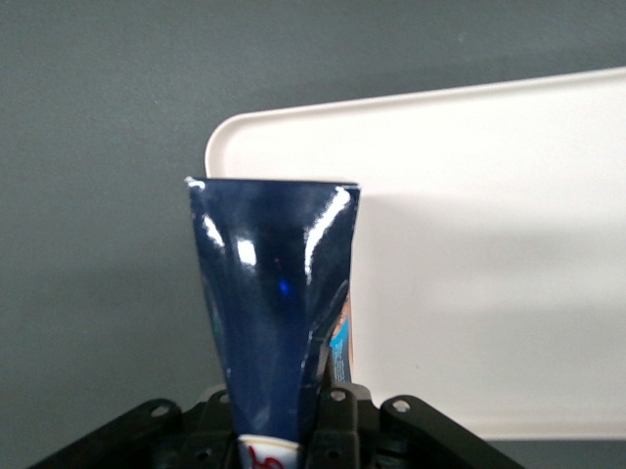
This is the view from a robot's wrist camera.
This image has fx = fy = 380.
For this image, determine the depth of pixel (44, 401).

29 centimeters

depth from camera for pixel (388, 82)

23 centimeters

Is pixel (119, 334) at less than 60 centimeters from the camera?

yes

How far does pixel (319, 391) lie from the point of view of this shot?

11 centimeters

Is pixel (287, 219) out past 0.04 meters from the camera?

yes

